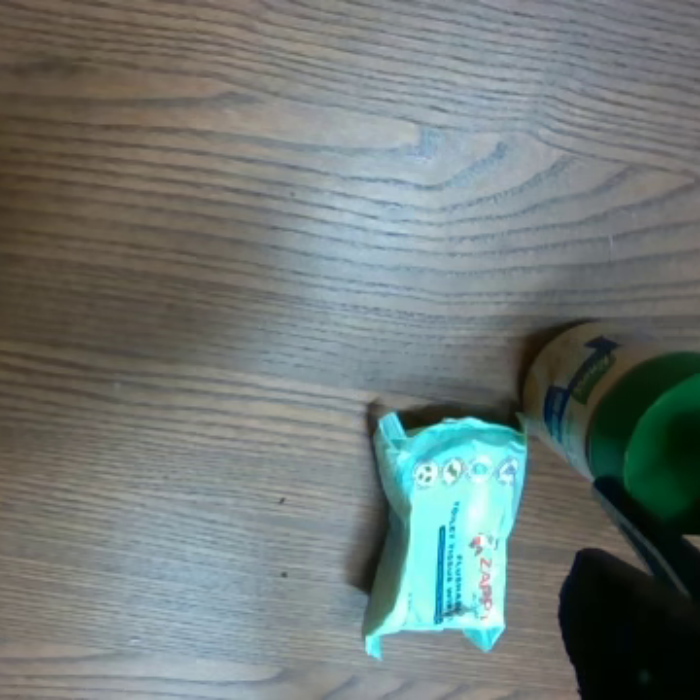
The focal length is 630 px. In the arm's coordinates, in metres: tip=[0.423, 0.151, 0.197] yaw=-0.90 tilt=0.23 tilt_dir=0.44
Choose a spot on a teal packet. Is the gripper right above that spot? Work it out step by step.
Teal packet: pixel (450, 463)
Where the gripper would land: (235, 324)
Error right in the picture: about 0.096 m
Error up in the picture: about -0.059 m
Picture right, in the arm's axes = (cos(yaw), sin(yaw)) = (cos(-0.90), sin(-0.90)) = (0.622, -0.783)
Picture up, in the arm's axes = (-sin(yaw), cos(yaw)) = (0.783, 0.622)
Move = error right * picture right + error up * picture up = 0.096 * (0.622, -0.783) + (-0.059) * (0.783, 0.622) = (0.014, -0.112) m
Goal = tip + move = (0.423, 0.151) + (0.014, -0.112) = (0.437, 0.039) m
Length of the move = sqrt(0.014^2 + (-0.112)^2) = 0.113 m
Lined up (within 0.02 m)? 0.113 >= 0.02, so no
